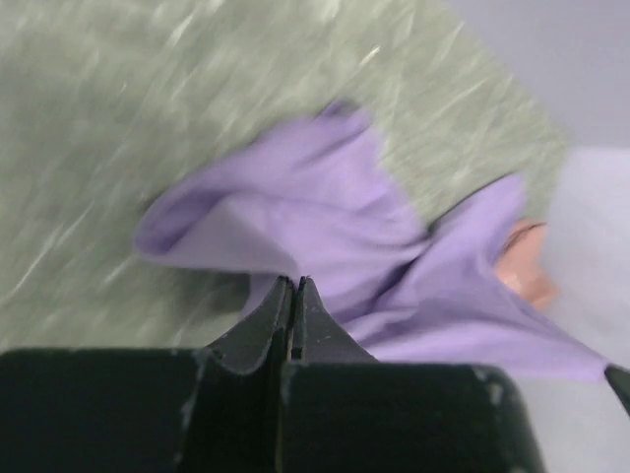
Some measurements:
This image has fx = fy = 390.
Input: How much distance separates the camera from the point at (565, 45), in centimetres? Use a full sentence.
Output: From where the picture was taken, the point at (565, 45) is about 44.3 centimetres away.
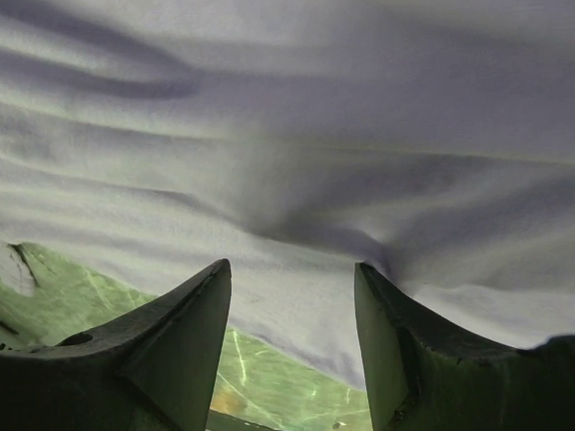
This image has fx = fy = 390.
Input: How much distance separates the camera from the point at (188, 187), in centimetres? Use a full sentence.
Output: From where the picture was taken, the point at (188, 187) is about 15.4 centimetres away.
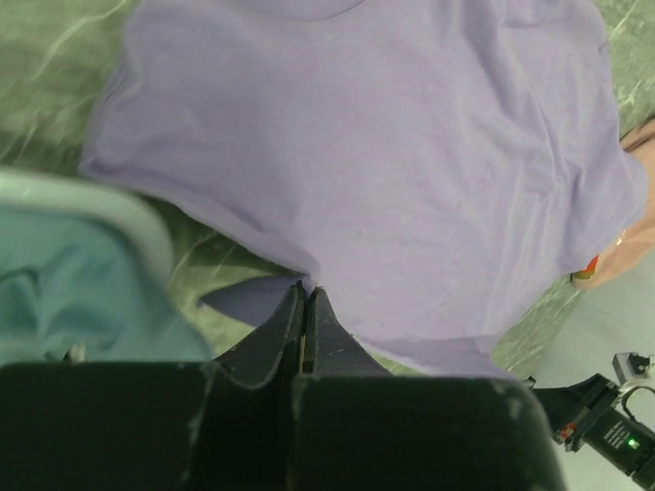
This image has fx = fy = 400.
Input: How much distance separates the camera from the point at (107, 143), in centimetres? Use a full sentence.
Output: From where the picture was taken, the point at (107, 143) is about 24.9 centimetres away.
